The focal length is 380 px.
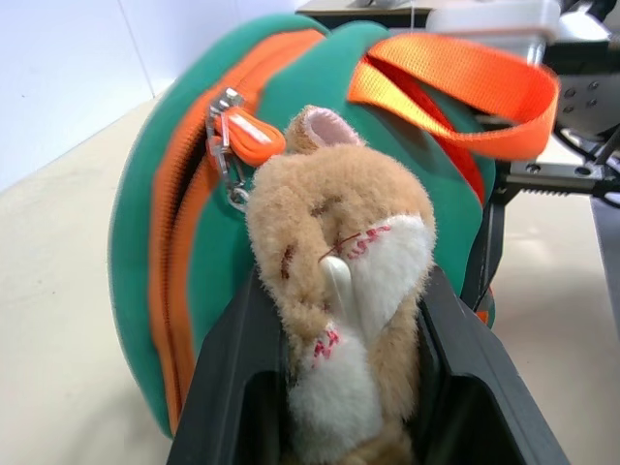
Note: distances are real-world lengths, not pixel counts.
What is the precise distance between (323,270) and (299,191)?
1.5 cm

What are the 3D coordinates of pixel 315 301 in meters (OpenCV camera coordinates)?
(0.001, 0.011, 0.064)

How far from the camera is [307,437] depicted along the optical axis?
0.203ft

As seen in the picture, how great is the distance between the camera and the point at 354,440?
61mm

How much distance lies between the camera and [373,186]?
0.222ft

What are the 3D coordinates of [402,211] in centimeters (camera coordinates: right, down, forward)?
(1.6, -0.4, 6.6)

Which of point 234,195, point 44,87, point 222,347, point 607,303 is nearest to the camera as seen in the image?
point 222,347

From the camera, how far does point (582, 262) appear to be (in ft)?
1.05

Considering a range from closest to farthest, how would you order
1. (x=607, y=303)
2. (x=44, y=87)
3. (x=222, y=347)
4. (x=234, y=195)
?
(x=222, y=347) < (x=234, y=195) < (x=607, y=303) < (x=44, y=87)

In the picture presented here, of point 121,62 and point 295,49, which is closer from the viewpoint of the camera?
point 295,49

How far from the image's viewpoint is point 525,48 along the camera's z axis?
0.13m

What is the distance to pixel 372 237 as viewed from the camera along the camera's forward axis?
6.5cm

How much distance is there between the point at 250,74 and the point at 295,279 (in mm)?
69

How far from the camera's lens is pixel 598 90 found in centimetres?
17.5

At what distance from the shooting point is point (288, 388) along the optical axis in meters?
0.06

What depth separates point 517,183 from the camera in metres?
0.18

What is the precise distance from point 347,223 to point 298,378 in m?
0.03

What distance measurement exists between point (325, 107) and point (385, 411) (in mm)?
80

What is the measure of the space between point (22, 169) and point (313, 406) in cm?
63.3

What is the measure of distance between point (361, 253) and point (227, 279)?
4.1 centimetres

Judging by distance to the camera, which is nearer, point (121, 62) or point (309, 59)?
point (309, 59)

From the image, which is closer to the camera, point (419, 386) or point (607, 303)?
point (419, 386)

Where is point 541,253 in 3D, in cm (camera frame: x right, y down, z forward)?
(20.3, 1.7, 33.3)
